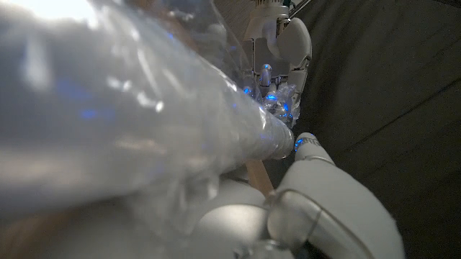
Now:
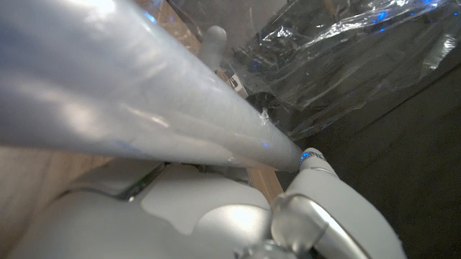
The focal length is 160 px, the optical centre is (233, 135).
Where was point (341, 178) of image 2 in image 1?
hidden
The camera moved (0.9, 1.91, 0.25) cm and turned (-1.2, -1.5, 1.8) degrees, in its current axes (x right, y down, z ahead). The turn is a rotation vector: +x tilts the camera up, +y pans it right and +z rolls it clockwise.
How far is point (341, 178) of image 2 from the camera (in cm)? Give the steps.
Same point in image 1: hidden, so can't triangulate
Estimated depth ~ 50.6 cm
